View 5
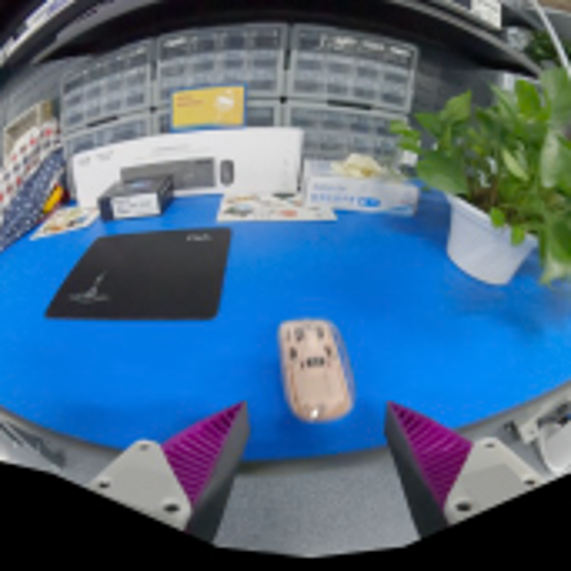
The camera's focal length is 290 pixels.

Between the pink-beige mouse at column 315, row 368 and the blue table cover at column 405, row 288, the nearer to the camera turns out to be the pink-beige mouse.
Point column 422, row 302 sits 34cm from the camera.
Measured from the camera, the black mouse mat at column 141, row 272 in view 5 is 37cm away.
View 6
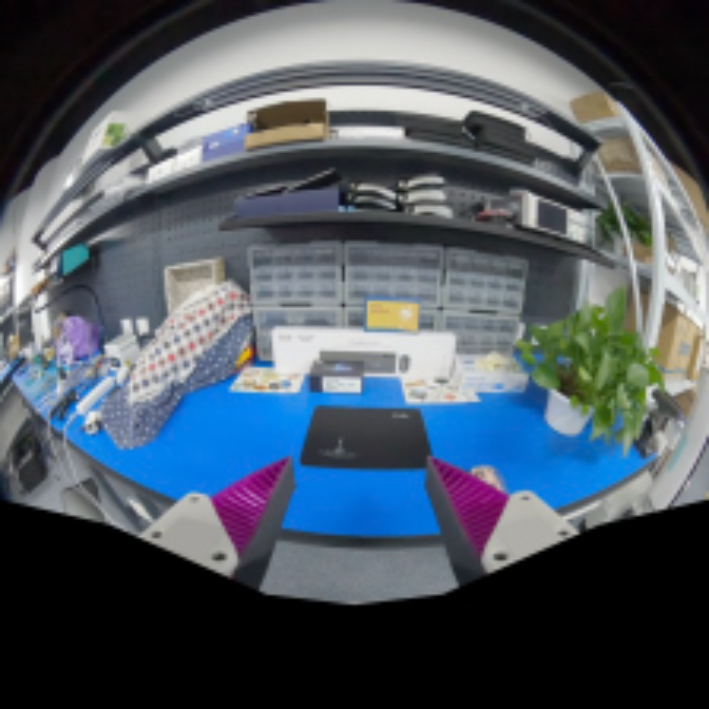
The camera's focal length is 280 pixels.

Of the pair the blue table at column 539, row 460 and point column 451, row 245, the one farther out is point column 451, row 245.
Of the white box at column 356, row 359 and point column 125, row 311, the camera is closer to the white box at column 356, row 359.
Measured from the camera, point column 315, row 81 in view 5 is 50cm away.
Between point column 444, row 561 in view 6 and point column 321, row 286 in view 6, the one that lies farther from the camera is point column 444, row 561 in view 6.
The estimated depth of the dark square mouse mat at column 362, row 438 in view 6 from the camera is 57cm.
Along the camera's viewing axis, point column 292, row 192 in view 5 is 60cm out.
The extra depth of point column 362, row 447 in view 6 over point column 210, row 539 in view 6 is 48cm.
